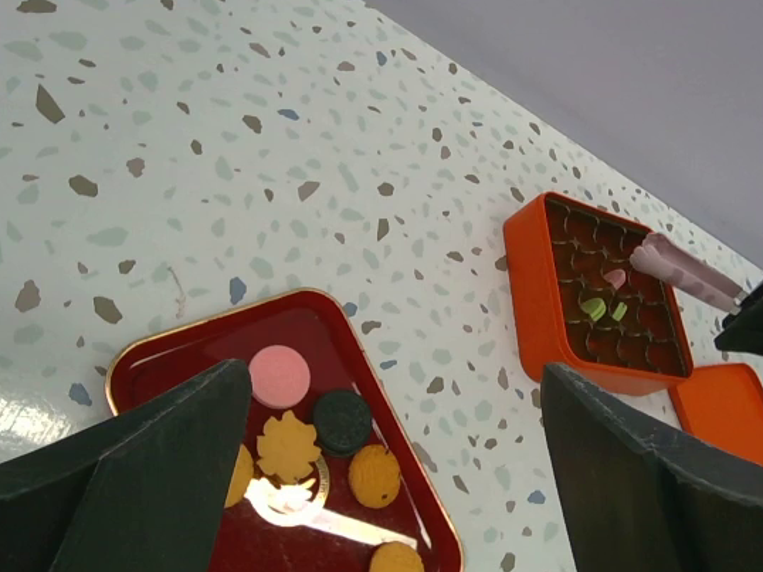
(1) To be at the orange box at 562,243, must the yellow flower-shaped cookie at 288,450 go farther from the camera or closer to it?
Solution: farther
(2) relative to the orange box at 562,243, is the red tray at 271,571 left or right in the picture?
Solution: left
(3) To get to the orange box at 562,243, must the yellow flower-shaped cookie move right or left in the picture?
Solution: right
(4) The orange box at 562,243 stays put while the red tray at 271,571 is moved to it. Is that move closer to the camera or farther from the camera?
Solution: farther
(5) Considering only the image's vertical axis, to reach the red tray at 271,571, which way does the yellow flower-shaped cookie need to move?
Solution: down
